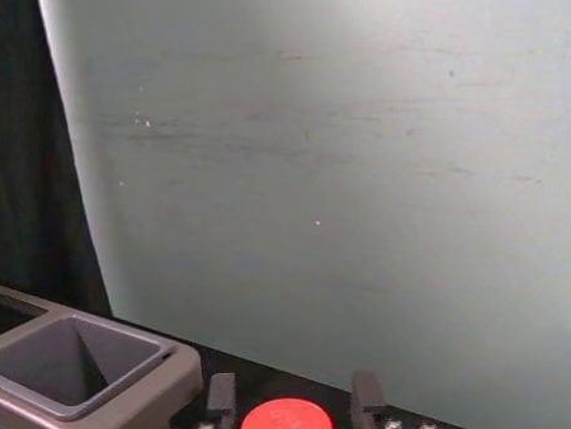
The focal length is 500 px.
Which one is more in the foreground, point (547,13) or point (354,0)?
Point (547,13)
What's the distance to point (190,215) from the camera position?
871 millimetres
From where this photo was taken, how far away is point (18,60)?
830 millimetres
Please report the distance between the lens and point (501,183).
611 millimetres
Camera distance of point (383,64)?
637 millimetres
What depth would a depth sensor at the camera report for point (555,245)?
602 millimetres
